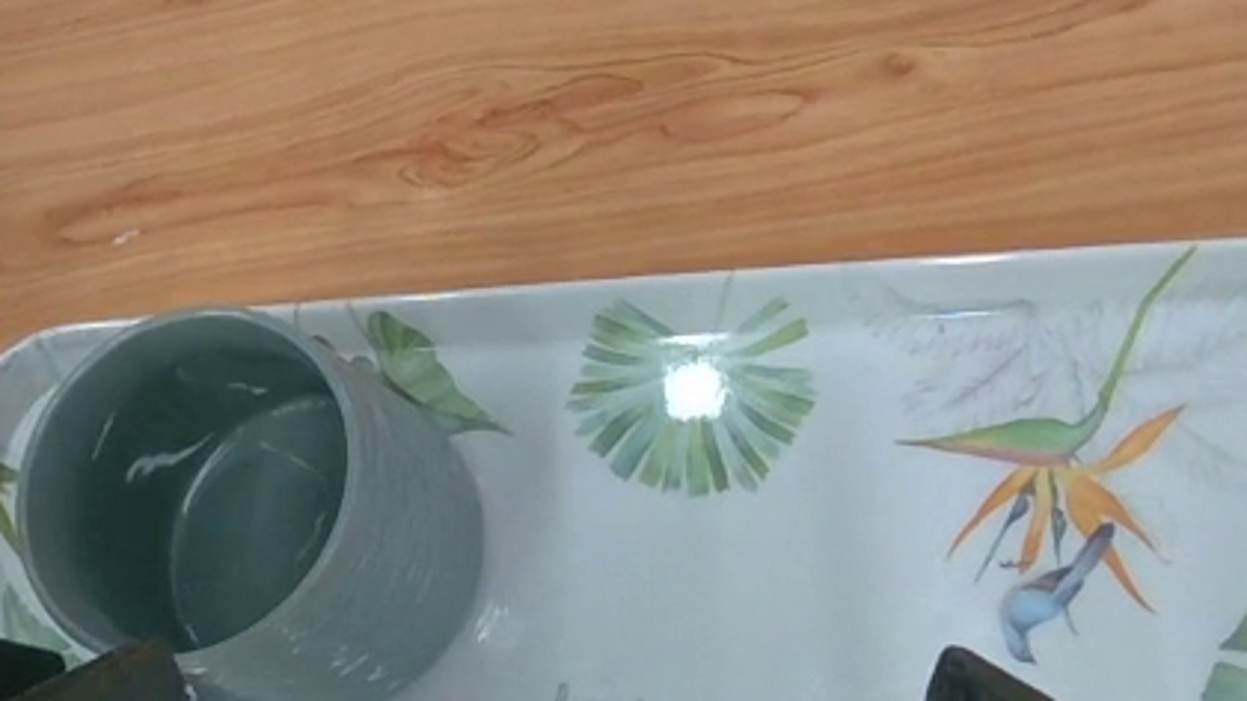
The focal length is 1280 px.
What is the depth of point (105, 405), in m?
0.333
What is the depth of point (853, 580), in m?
0.354
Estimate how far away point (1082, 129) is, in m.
0.377
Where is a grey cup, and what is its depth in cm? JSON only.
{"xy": [247, 497], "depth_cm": 38.9}
